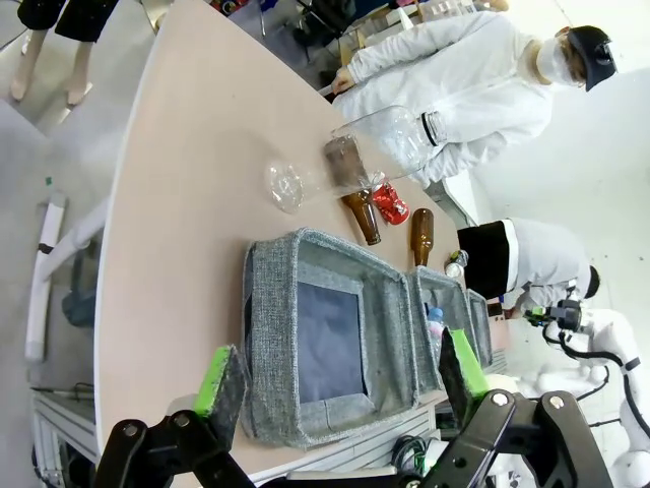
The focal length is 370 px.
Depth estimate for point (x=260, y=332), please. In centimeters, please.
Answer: 35 cm
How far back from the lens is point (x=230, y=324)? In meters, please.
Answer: 0.37 m
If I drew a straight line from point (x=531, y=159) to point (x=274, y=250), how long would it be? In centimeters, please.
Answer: 356 cm
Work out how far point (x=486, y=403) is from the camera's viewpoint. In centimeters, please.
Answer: 9 cm
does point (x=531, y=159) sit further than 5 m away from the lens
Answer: no
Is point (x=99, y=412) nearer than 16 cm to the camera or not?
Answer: no
